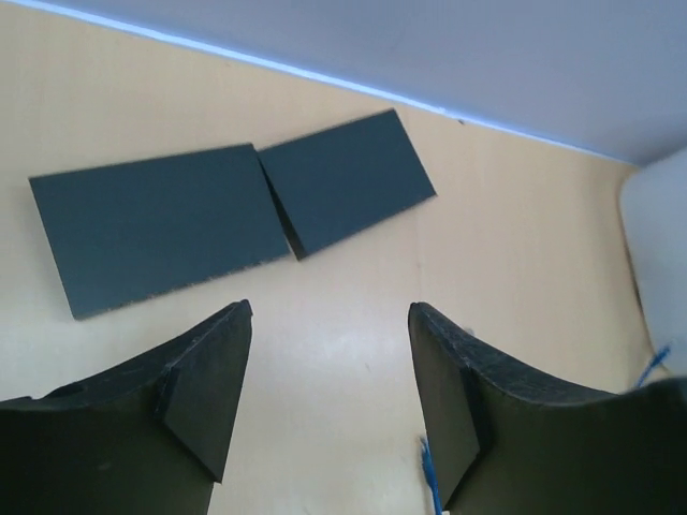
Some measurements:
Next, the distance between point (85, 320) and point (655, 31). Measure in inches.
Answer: ~21 inches
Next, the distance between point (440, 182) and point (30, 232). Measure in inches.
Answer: ~15 inches
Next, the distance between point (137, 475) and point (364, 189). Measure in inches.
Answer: ~13 inches
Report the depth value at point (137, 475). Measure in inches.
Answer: ~3 inches
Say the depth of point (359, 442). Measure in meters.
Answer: ~0.36 meters
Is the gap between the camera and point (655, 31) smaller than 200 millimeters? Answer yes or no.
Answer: no
